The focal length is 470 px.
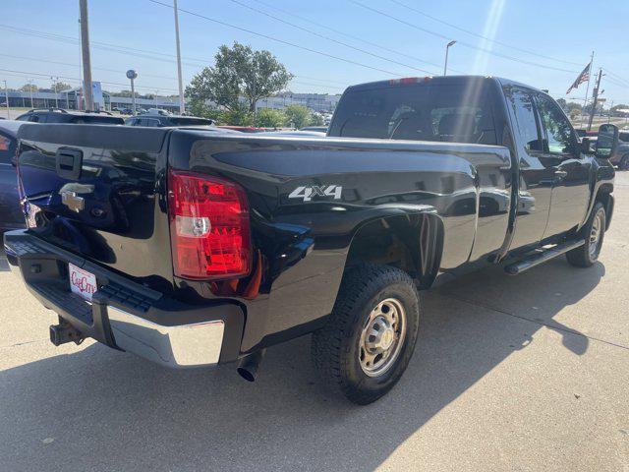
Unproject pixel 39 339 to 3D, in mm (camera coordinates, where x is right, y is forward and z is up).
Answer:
(-1995, 3424, -753)

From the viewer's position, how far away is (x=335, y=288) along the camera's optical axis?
2381 millimetres

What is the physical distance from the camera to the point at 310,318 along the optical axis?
2.31m

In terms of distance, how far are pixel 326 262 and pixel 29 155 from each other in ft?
6.21

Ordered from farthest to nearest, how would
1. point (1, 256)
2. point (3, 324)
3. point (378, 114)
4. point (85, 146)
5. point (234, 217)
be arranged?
1. point (1, 256)
2. point (378, 114)
3. point (3, 324)
4. point (85, 146)
5. point (234, 217)

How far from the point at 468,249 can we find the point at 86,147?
243 cm

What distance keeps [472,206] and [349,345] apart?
4.35 feet

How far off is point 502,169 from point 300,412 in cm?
223

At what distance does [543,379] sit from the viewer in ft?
10.3

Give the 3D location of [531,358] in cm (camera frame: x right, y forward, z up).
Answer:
(158, 343, -89)

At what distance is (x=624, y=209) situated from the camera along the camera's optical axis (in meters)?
10.6

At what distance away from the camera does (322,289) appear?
2299 mm

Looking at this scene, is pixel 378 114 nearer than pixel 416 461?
No

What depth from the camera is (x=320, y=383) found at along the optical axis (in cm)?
268

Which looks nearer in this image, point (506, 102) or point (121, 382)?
point (121, 382)

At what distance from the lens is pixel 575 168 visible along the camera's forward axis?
468 centimetres

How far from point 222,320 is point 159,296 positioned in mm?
309

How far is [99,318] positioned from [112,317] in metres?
0.10

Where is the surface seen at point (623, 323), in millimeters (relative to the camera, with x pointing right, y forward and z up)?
(2733, 4168, -769)

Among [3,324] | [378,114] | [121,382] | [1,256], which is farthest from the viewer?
[1,256]

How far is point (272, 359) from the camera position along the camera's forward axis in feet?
10.8

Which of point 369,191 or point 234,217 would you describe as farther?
point 369,191

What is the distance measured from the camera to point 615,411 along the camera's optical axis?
110 inches
